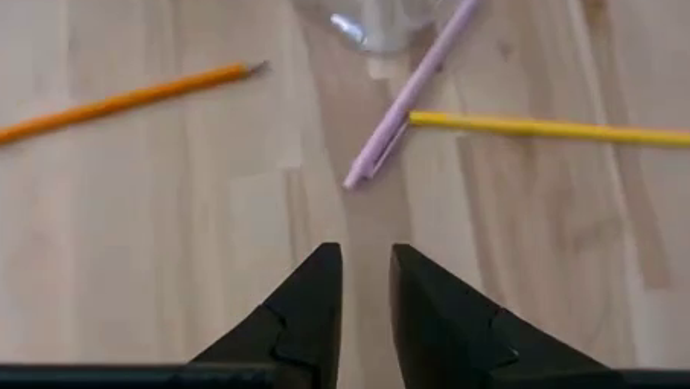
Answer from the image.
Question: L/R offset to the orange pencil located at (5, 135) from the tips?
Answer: 7.8 inches left

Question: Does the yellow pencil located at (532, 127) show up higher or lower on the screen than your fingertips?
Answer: higher

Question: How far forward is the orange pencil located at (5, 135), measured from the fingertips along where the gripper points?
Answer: 7.1 inches

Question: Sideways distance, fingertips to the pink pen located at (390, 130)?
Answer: 1.0 inches right

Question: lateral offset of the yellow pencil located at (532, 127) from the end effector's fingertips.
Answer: 4.2 inches right

